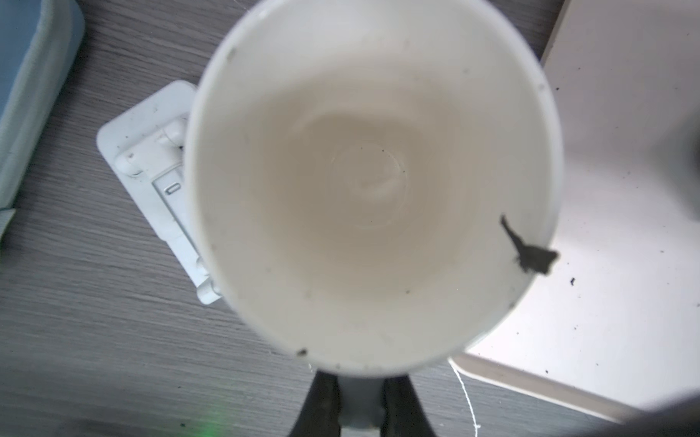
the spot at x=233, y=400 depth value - 0.194 m.
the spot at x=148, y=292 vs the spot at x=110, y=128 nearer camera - The spot at x=110, y=128.
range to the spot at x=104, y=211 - 0.167 m.
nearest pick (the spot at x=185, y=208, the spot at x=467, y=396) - The spot at x=185, y=208.
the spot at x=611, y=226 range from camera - 0.165 m.
